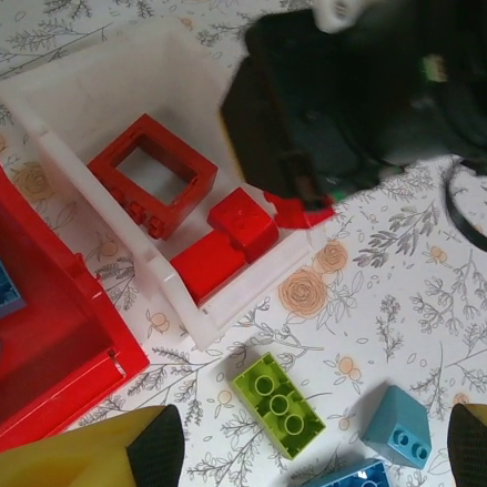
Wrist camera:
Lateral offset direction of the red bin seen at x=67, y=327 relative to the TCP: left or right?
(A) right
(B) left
B
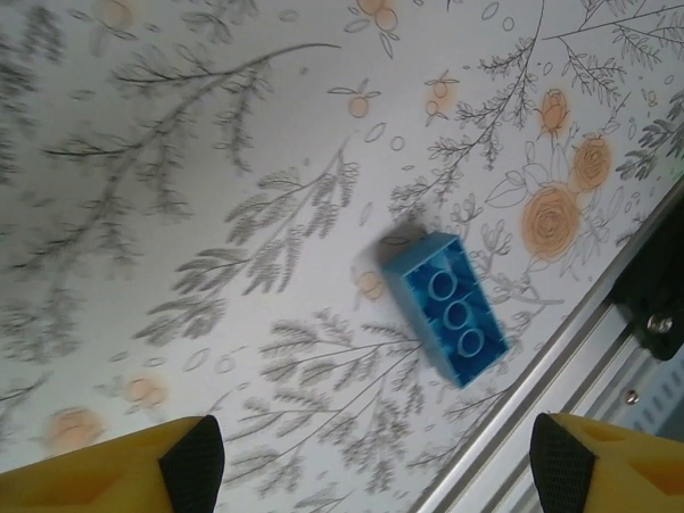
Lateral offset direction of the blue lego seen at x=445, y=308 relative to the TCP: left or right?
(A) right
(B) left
A
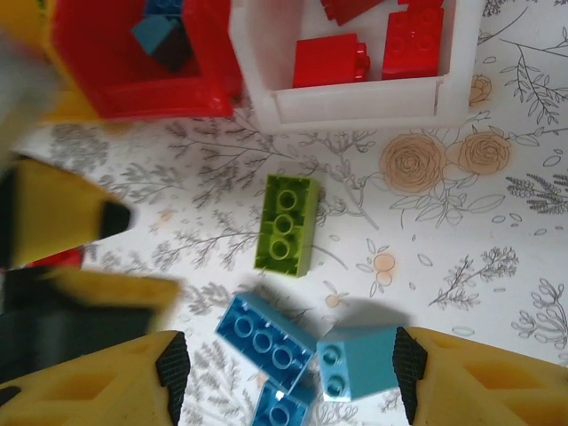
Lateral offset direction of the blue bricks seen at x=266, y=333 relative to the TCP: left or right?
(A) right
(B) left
B
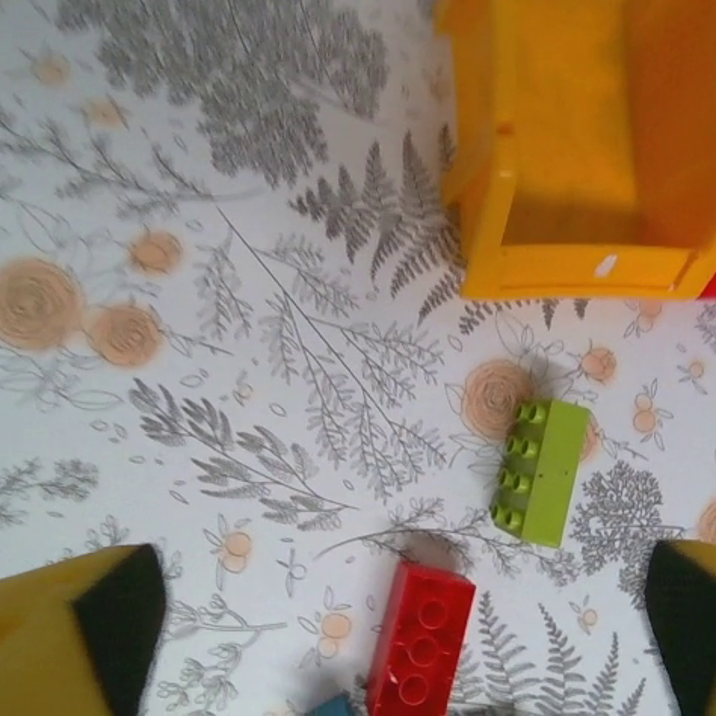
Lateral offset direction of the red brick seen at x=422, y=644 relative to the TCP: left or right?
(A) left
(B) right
B
